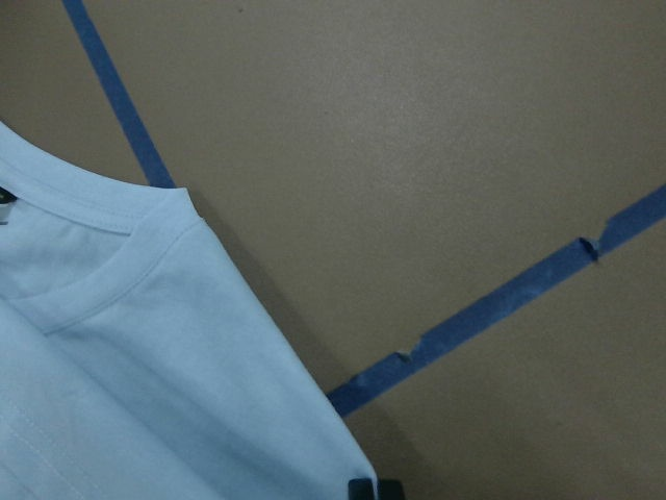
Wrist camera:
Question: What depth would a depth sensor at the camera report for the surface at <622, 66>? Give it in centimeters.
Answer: 19.6cm

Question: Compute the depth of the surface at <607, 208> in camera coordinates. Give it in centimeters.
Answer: 17.8cm

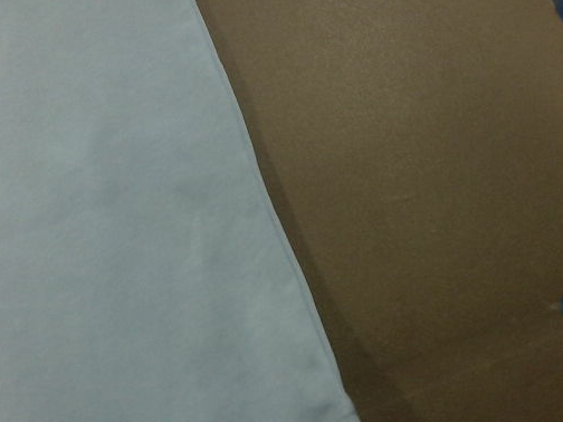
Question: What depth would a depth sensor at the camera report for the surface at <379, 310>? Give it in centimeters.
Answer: 17.3cm

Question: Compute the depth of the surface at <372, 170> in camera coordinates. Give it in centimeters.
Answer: 19.1cm

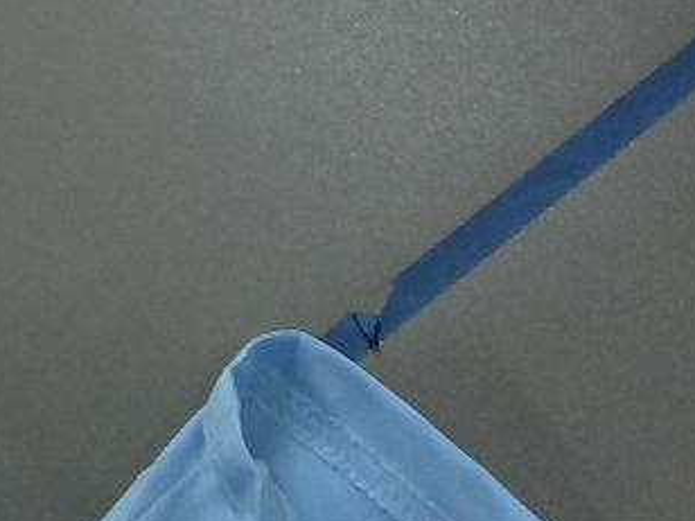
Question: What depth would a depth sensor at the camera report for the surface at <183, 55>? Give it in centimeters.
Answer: 28.0cm

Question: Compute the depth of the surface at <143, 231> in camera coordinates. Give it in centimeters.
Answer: 26.3cm

